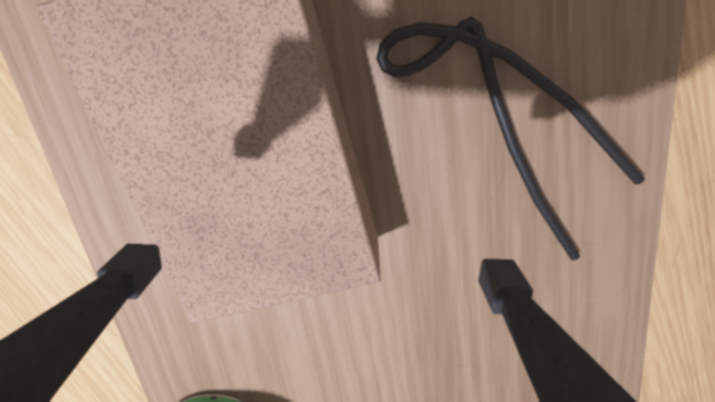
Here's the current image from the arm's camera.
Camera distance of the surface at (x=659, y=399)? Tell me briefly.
Its depth is about 275 mm.

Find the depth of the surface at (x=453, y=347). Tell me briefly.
Depth: 262 mm.

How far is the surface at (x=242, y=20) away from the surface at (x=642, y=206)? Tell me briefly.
Close to 214 mm.

